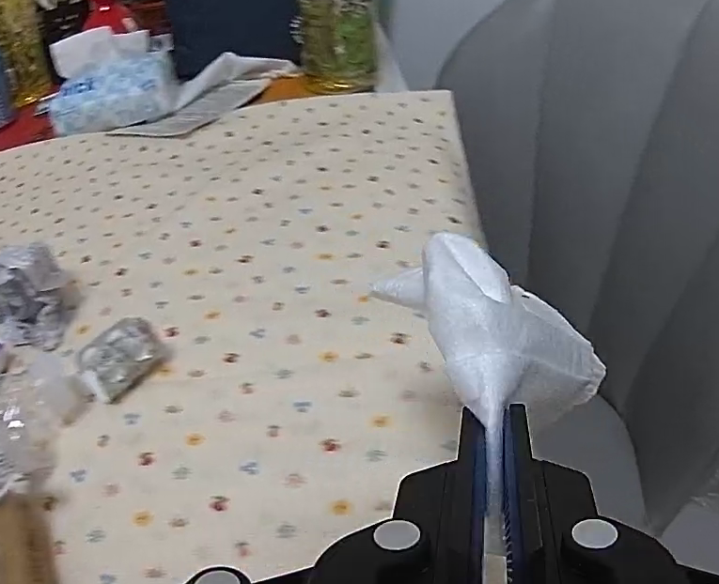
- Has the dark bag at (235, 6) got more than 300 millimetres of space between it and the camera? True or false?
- true
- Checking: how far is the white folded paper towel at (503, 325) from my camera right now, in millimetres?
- approx. 117 millimetres
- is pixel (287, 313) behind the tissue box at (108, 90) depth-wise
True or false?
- false
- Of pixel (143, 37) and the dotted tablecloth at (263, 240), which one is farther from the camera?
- pixel (143, 37)
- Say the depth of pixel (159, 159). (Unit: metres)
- approx. 0.506 metres
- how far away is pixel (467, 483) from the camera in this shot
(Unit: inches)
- approx. 3.7 inches
